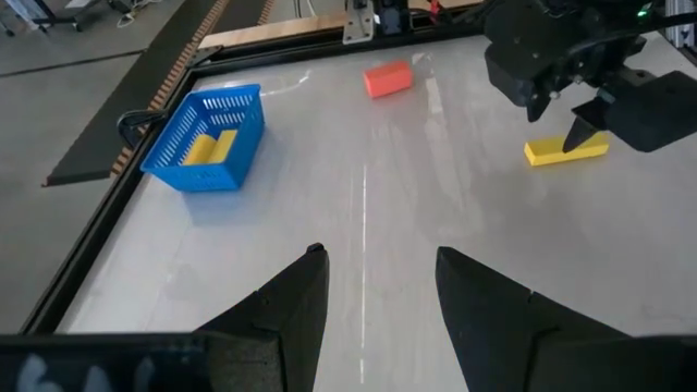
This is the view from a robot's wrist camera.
Judging by the picture, is the gripper right of the yellow block near 542,150 or left of it?
A: right
B: left
B
Should the robot move its gripper left or right to get away from the red block near 388,77?
A: right
B: left
B
The direction from the yellow block near 542,150 to the red block near 388,77 in the image: down or up?
A: down
B: up
B
